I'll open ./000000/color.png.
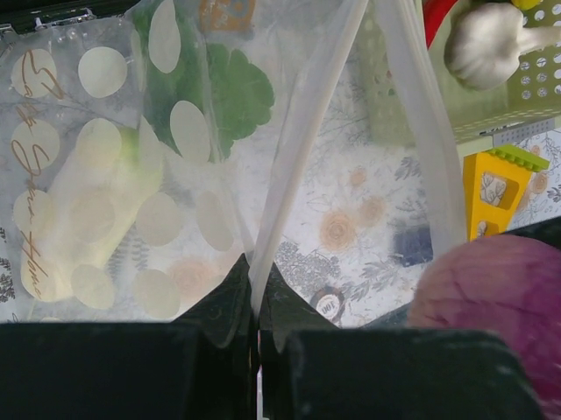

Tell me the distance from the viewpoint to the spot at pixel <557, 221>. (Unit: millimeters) 118 millimeters, roughly.
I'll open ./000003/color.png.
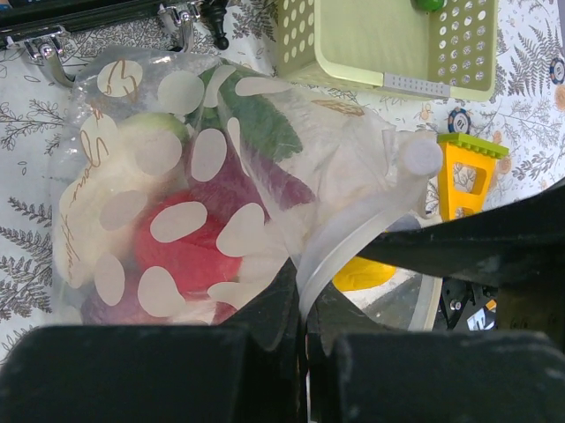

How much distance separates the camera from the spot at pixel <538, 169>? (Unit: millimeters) Maybe 544 millimeters.
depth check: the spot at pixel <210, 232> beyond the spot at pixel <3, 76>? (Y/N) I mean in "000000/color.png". Y
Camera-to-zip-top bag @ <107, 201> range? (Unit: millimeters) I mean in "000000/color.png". I'd say 263 millimeters.
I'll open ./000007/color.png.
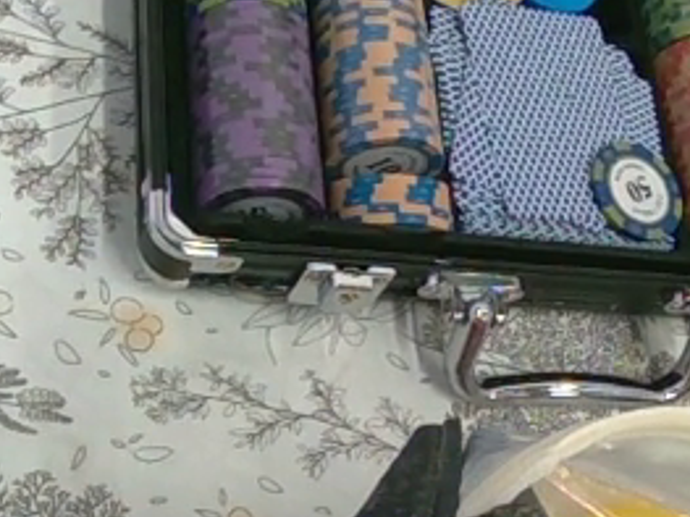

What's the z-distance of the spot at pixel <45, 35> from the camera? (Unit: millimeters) The camera is 384 millimeters from the spot at pixel <45, 35>.
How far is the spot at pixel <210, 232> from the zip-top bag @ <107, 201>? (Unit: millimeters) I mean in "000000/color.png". Looks like 83 millimeters.
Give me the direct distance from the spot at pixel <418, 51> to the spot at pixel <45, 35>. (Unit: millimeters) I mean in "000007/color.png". Just about 122 millimeters.
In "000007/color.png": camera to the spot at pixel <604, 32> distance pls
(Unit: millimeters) The depth is 459 millimeters.
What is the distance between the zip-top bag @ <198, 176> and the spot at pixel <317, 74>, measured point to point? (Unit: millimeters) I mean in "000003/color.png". Just about 135 millimeters.
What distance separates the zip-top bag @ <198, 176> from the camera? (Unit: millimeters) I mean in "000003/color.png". Roughly 226 millimeters from the viewpoint.
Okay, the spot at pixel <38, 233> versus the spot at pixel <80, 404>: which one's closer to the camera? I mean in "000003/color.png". I'd say the spot at pixel <80, 404>.
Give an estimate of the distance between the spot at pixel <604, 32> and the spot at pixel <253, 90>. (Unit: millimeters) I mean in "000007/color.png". Straight line: 181 millimeters.
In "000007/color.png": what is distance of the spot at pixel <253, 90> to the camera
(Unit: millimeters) 345 millimeters or so.
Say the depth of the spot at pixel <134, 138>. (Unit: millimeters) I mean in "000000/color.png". 268 millimeters, roughly.
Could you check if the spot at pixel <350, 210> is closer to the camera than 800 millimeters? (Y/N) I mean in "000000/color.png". Y
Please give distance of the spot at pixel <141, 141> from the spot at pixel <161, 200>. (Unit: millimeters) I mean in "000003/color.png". That's roughly 45 millimeters.
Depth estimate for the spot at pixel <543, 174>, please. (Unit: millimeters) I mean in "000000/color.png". About 486 millimeters from the camera.
